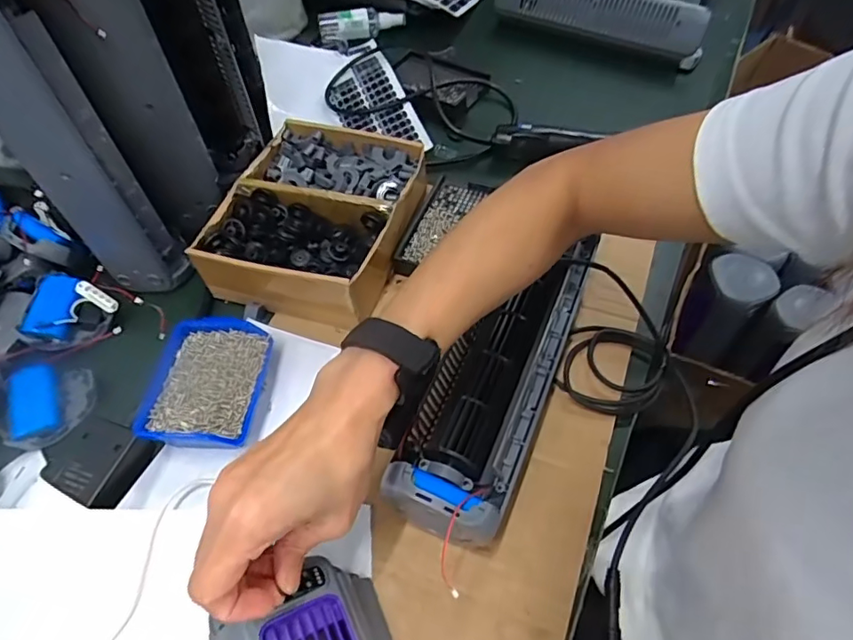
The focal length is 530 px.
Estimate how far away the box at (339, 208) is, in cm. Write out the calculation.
Endpoints: (202, 229), (390, 277)
True size: about 20.1 cm
Size in pixels = sqrt((390 - 202)^2 + (277 - 229)^2) = 194 px
Depth = focal length * true size / size in pixels = 530 * 20.1 / 194 = 54.9 cm
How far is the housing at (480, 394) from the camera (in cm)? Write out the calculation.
Endpoints: (569, 266), (459, 542)
True size: about 24.4 cm
Size in pixels = sqrt((569 - 459)^2 + (542 - 266)^2) = 297 px
Depth = focal length * true size / size in pixels = 530 * 24.4 / 297 = 43.5 cm
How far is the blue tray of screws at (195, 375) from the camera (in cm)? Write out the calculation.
Endpoints: (227, 317), (186, 446)
True size: about 11.5 cm
Size in pixels = sqrt((227 - 186)^2 + (446 - 317)^2) = 135 px
Depth = focal length * true size / size in pixels = 530 * 11.5 / 135 = 45.1 cm
